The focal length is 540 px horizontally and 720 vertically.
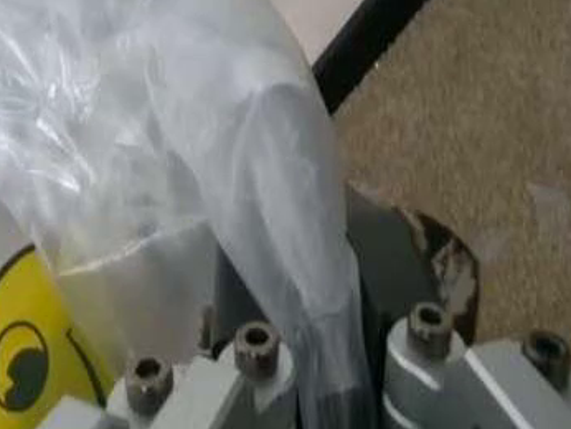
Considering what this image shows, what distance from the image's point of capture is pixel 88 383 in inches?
6.98

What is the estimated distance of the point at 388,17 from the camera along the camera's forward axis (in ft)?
1.658

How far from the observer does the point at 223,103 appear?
0.103 meters

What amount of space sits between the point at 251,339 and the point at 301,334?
1.0cm

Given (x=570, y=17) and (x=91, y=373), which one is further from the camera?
(x=570, y=17)

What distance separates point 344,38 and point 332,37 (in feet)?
0.035

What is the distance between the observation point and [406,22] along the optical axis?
1.697 feet

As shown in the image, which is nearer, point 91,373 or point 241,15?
point 241,15

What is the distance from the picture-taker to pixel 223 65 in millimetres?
106

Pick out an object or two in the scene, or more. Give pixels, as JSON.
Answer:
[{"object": "clear bag", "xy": [279, 198]}]

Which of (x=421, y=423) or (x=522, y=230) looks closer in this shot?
(x=421, y=423)

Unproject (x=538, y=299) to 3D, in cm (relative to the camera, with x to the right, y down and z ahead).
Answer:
(17.5, 4.4, 38.9)

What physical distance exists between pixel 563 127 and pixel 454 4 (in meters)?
0.136

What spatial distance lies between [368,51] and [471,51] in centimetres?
9.3

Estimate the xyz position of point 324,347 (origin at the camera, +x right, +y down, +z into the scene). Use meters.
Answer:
(0.006, 0.017, 0.095)

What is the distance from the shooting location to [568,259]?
385mm

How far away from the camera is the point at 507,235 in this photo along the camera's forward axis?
1.361ft

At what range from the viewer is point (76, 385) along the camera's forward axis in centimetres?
17.6
